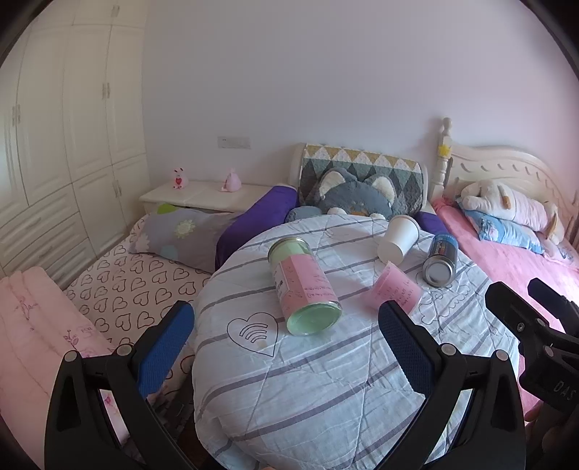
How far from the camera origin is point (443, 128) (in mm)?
914

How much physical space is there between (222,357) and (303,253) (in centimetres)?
17.3

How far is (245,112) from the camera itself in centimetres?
125.6

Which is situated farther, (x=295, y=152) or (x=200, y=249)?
(x=295, y=152)

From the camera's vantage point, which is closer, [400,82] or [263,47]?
[400,82]

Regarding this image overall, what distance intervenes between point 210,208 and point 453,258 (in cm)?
116.7

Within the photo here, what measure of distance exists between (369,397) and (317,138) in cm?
128.7

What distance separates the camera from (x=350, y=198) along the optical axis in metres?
0.97

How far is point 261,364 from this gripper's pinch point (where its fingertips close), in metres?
0.14

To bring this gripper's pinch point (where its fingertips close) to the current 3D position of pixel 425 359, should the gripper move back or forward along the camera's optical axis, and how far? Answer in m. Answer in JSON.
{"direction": "back", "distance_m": 0.070}

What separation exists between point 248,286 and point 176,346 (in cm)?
24.3

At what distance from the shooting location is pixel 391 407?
6.34 inches

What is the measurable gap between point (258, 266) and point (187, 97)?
157.9 cm

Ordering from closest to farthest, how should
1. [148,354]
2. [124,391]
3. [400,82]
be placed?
[124,391] < [148,354] < [400,82]

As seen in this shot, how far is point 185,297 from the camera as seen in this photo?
2.777ft

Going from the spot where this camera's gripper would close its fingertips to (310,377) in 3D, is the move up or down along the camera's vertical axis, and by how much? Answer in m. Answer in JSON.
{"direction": "down", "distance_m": 0.114}

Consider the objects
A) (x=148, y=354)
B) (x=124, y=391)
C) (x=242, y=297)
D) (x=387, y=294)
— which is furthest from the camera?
(x=242, y=297)

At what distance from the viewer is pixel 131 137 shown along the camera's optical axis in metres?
1.43

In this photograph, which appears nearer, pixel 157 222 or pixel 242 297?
pixel 242 297

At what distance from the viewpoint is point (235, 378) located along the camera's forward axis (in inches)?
7.85

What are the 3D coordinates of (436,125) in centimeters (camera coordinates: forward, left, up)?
(93.3, -87.0, 64.4)

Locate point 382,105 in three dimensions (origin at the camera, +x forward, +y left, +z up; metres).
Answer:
(0.997, -0.549, 0.741)

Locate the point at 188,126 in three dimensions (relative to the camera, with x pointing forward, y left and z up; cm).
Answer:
(141.0, 72.0, 83.6)

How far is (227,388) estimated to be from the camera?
19.0 centimetres

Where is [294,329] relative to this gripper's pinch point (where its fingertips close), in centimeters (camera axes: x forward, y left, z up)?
(11.4, -1.2, -7.1)

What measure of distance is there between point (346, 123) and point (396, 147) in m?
0.32

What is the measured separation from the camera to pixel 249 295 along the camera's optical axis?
0.31m
